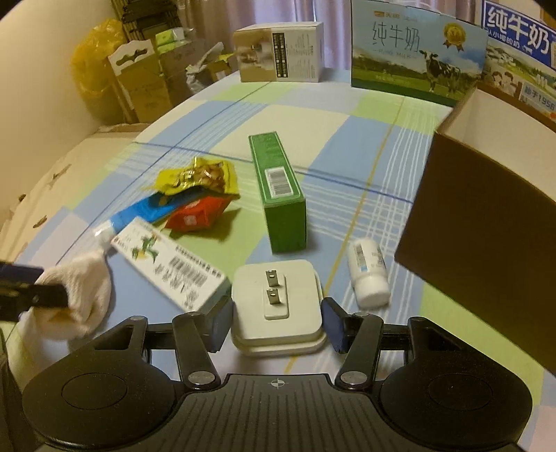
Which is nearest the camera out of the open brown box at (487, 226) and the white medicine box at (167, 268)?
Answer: The open brown box.
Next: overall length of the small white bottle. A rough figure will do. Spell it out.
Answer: Five centimetres.
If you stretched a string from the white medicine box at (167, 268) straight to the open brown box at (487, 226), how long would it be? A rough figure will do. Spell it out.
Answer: Twenty-two centimetres.
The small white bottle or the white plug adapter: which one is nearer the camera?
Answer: The white plug adapter.
